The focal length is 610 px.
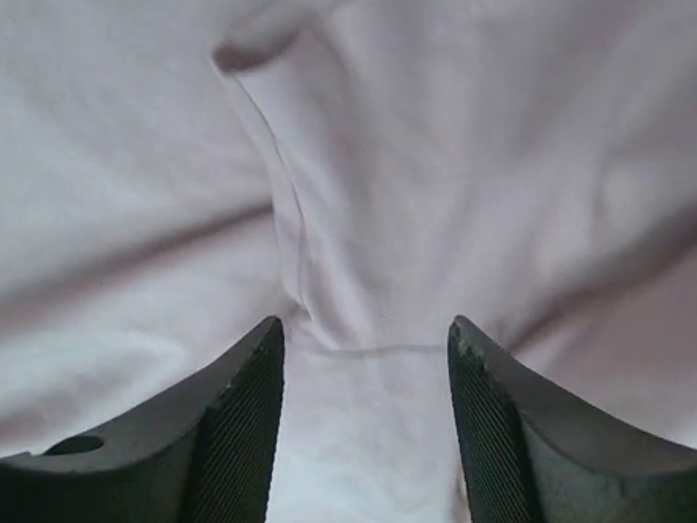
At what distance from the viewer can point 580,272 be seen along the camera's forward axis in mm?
237

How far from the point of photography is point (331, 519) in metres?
0.35

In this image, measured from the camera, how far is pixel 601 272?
0.24 m

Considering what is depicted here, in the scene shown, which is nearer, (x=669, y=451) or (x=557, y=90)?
(x=669, y=451)

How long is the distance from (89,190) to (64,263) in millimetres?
40

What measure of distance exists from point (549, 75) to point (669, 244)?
0.08 metres

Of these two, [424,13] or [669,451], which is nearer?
[669,451]

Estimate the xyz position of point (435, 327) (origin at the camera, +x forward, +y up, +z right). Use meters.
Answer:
(0.259, -0.028, 0.037)

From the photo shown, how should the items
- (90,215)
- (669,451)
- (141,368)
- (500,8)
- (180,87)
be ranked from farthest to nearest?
(141,368), (90,215), (180,87), (500,8), (669,451)

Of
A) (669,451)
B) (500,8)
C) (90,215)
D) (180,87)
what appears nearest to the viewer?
(669,451)

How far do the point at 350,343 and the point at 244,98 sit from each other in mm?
116

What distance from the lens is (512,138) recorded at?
20.5 cm

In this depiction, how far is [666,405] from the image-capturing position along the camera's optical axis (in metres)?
0.18

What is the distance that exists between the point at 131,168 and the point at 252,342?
0.394 ft

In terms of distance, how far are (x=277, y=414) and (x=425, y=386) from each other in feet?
0.50

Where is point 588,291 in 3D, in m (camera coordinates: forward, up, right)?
(0.241, -0.012, 0.096)

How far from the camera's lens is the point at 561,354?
0.709ft

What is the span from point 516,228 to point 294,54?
102 millimetres

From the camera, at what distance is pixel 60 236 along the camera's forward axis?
0.24 meters

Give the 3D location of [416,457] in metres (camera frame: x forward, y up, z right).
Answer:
(0.314, -0.101, 0.035)

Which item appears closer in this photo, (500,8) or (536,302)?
(500,8)

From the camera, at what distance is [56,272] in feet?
0.84

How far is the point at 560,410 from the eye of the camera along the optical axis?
0.295ft
